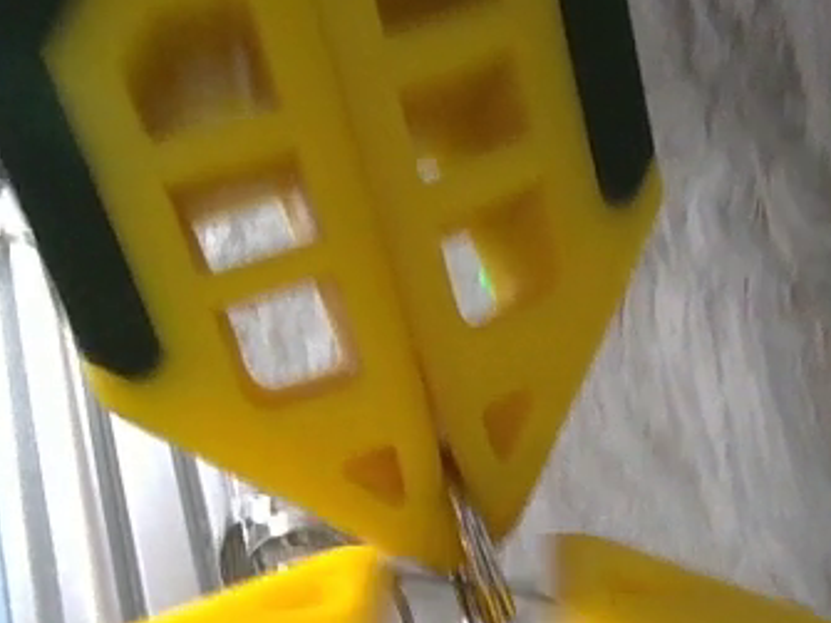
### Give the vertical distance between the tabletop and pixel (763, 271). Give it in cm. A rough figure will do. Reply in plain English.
Its height is 0 centimetres.

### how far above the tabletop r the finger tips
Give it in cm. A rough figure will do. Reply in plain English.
I'd estimate 30 centimetres.

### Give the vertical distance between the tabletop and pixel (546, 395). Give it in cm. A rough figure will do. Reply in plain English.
Its height is 31 centimetres.

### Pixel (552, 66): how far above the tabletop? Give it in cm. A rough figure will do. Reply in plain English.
It's 33 centimetres up.

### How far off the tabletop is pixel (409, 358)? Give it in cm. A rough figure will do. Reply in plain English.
It's 32 centimetres up.

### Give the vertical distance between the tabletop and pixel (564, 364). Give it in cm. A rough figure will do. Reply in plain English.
It's 31 centimetres up.

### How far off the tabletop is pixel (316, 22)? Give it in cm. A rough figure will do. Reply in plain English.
It's 34 centimetres up.

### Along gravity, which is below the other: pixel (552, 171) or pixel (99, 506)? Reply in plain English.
Pixel (99, 506) is lower.

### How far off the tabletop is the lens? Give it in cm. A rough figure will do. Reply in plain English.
It's 40 centimetres up.

